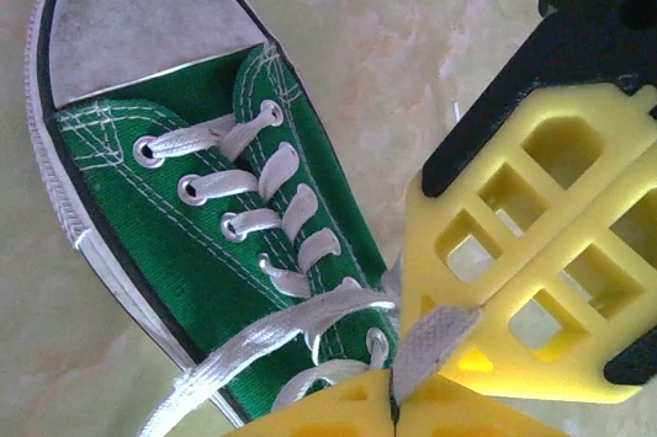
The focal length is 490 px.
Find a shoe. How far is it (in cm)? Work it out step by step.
Location: (197, 187)
Edge pixels: (50, 198), (303, 86)
Apparent size = sqrt((303 - 50)**2 + (198 - 86)**2) = 277 px
Actual size ~ 9.0 cm
Distance from the camera = focal length * actual size / apparent size = 490 * 9.0 / 277 = 15.9 cm
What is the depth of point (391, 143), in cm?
23.2
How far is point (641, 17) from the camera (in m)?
0.07
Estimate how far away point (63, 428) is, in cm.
14.9
